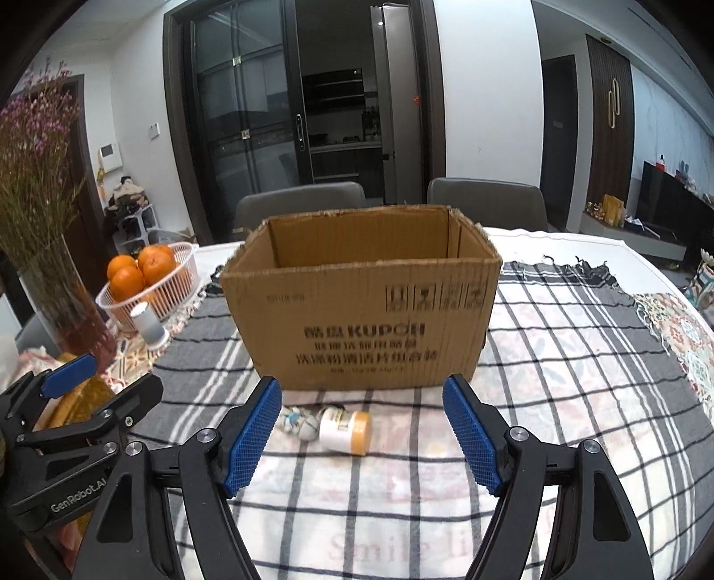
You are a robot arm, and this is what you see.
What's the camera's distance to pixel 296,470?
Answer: Pixel 296,470 sits about 21.6 cm away.
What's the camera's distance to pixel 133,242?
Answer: Pixel 133,242 sits about 132.8 cm away.
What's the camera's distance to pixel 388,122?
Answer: Pixel 388,122 sits about 132.9 cm away.
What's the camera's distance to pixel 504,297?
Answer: Pixel 504,297 sits about 39.4 cm away.
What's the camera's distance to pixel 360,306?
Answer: Pixel 360,306 sits about 21.3 cm away.
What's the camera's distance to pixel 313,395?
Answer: Pixel 313,395 sits about 28.5 cm away.
